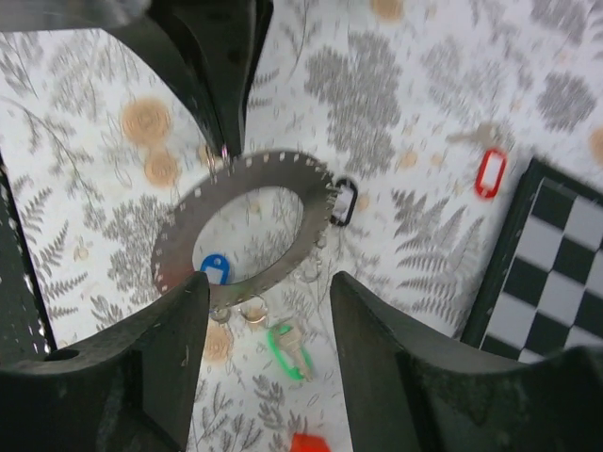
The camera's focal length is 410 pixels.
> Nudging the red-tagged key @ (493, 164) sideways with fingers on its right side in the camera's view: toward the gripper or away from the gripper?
toward the gripper
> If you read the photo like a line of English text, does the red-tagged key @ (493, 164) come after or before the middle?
after
